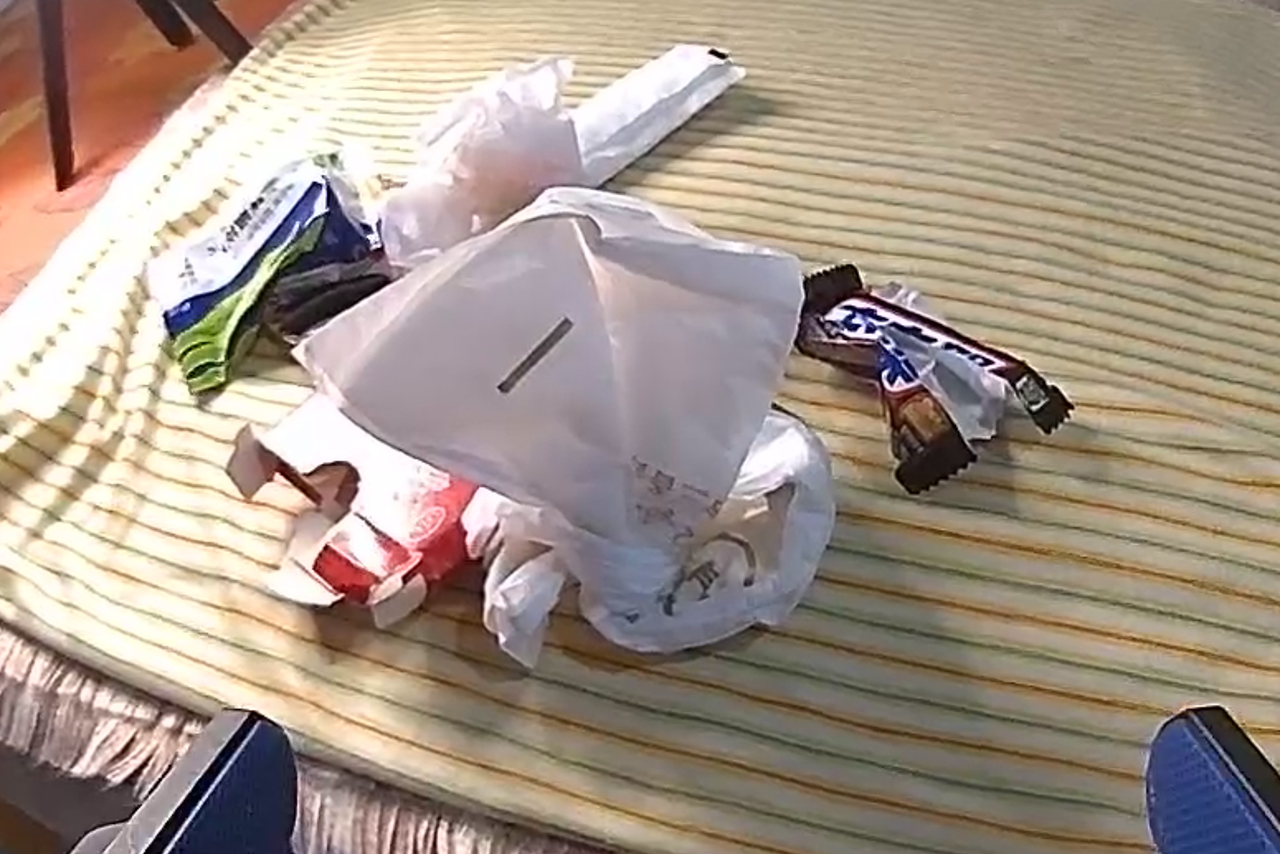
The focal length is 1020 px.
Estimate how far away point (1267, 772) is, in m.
0.088
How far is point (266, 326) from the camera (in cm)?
32.0
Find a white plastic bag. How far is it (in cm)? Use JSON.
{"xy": [592, 357], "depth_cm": 19.9}
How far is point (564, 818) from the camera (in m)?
0.215
